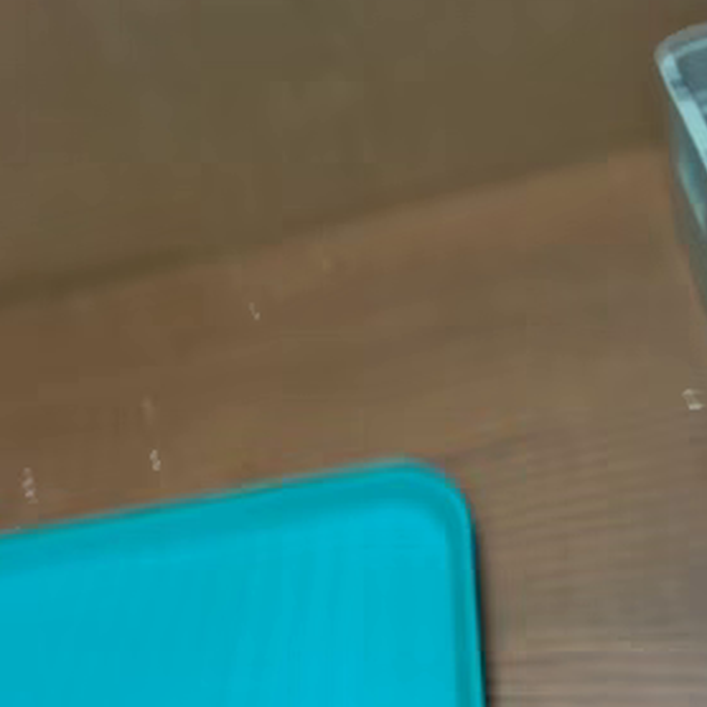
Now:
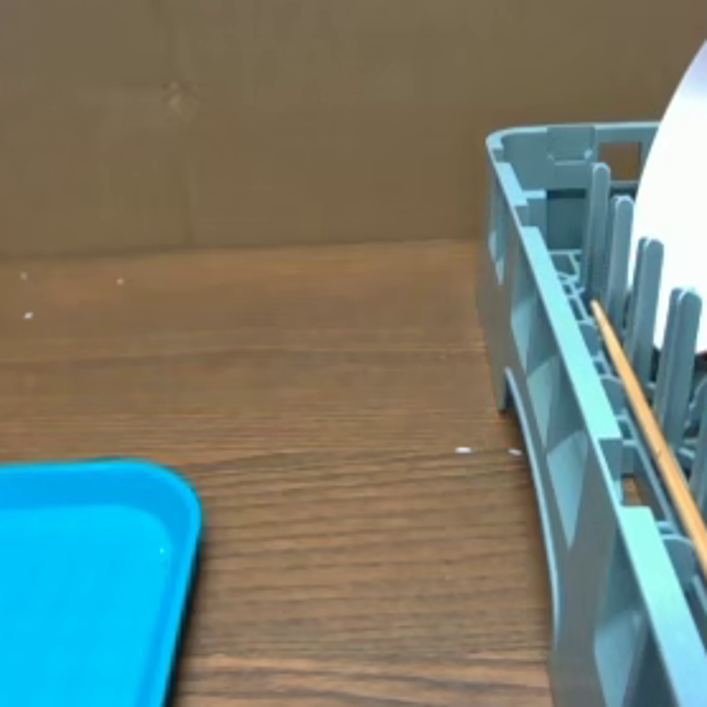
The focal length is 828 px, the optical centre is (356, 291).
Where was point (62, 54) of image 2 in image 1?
[221, 65]
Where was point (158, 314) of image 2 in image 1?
[368, 291]
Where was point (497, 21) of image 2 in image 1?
out of view
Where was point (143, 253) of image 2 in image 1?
[335, 222]
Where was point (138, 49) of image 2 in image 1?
[289, 43]
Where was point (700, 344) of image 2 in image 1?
out of view
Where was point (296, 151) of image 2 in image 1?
[460, 100]
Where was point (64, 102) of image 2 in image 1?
[233, 108]
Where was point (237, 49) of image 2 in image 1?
[383, 18]
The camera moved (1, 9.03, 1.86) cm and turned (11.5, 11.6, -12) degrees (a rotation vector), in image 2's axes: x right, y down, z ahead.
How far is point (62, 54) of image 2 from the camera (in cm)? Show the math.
Same point in image 1: (221, 65)
Lens distortion: small
Corrected for the turn = (221, 65) rotated by (-11.5, -11.6, 12) degrees = (84, 188)
Disparity in y = 188 - 54 = 134 px
Pixels from centre = 188 - 291 = -103 px
Depth = (focal length * move down - pixels from centre * move ahead) / disparity = (828 * 9.03 - (-103) * 1.86) / 134 = (7476.84 - (-191.58)) / 134 = 7668.42 / 134 = 57.2 cm
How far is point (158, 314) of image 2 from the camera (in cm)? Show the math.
Same point in image 1: (368, 291)
Lens distortion: small
Corrected for the turn = (368, 291) rotated by (-11.5, -11.6, 12) degrees = (179, 445)
Disparity in y = 445 - 314 = 131 px
Pixels from centre = 445 - 291 = 154 px
Depth = (focal length * move down - pixels from centre * move ahead) / disparity = (828 * 9.03 - 154 * 1.86) / 131 = (7476.84 - 286.44) / 131 = 7190.4 / 131 = 54.9 cm
